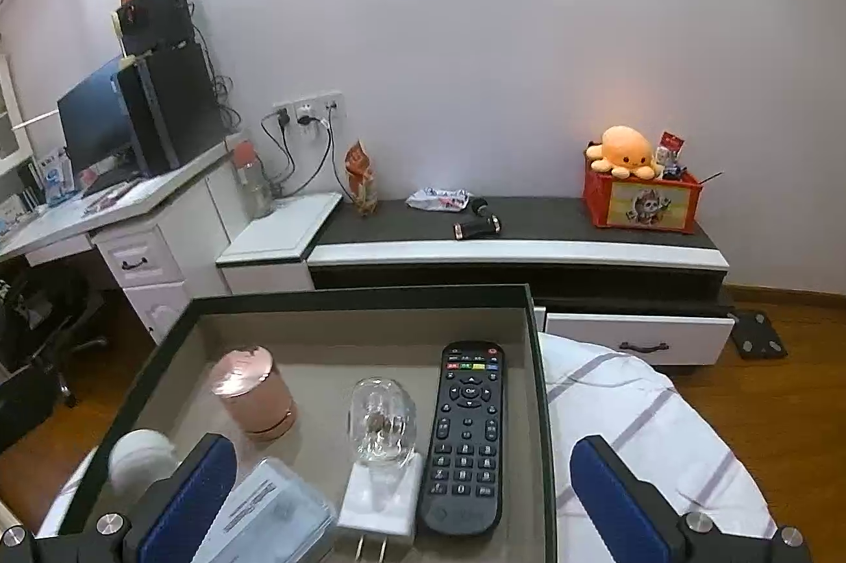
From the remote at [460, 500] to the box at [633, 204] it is 1043 mm.
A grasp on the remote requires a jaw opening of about 42 mm.
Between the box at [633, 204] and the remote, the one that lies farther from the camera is the box.
